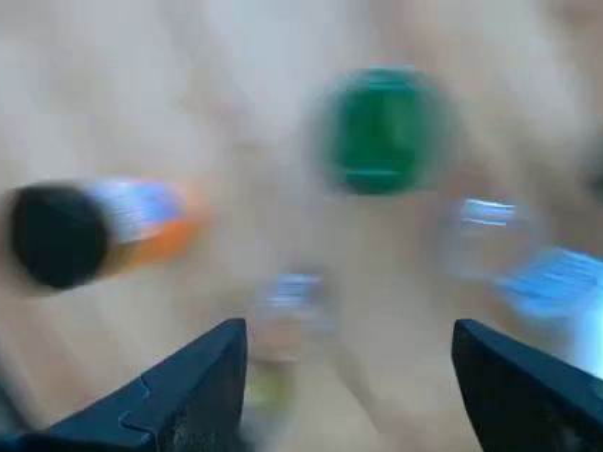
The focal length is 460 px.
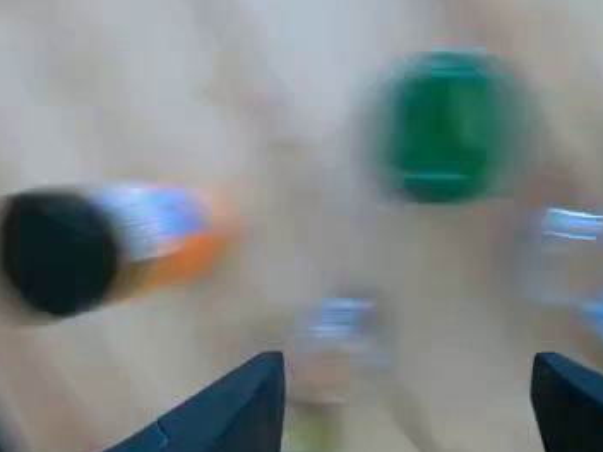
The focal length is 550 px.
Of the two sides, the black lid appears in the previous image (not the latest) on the left.
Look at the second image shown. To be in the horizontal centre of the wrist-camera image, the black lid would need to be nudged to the right.
